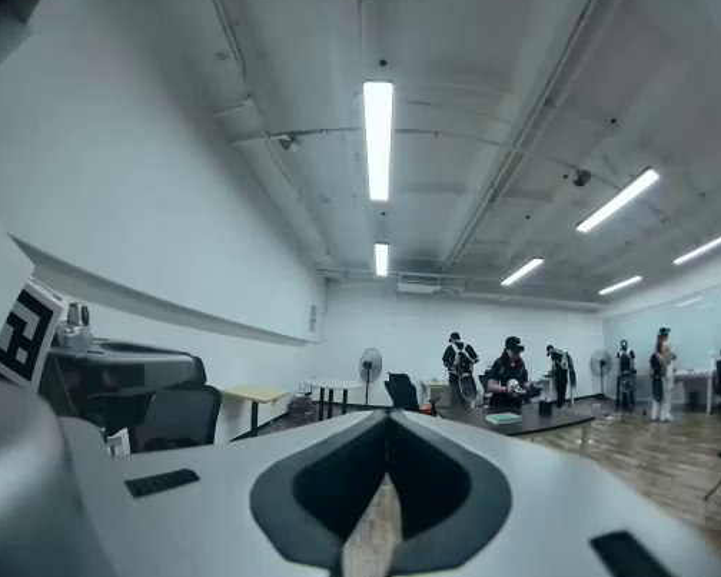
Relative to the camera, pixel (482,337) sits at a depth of 4.17 m.
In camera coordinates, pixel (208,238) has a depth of 1.73 m.
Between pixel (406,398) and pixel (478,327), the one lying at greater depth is pixel (478,327).
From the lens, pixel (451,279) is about 4.22 m away.
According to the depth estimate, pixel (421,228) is 3.35 m from the camera.
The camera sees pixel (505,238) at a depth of 3.25 m.
